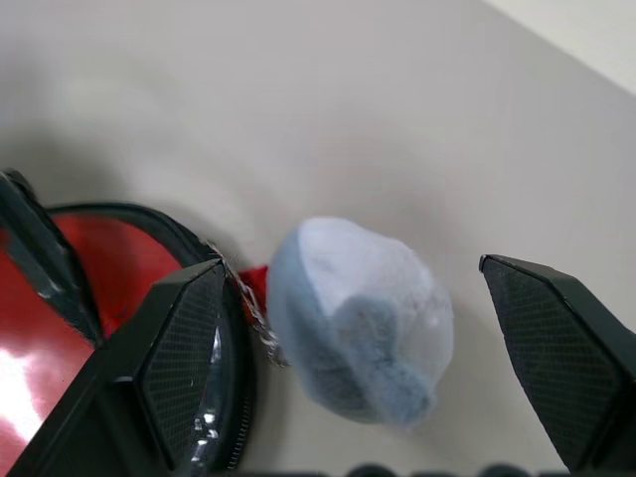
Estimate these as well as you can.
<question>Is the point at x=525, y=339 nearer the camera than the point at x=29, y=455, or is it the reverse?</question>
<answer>The point at x=29, y=455.</answer>
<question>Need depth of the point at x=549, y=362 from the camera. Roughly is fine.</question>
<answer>77 millimeters.</answer>
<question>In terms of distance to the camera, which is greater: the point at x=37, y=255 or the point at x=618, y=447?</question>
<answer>The point at x=37, y=255.</answer>
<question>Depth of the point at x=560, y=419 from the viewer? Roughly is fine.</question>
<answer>74 millimeters.</answer>
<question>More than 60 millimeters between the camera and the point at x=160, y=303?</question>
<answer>Yes.</answer>
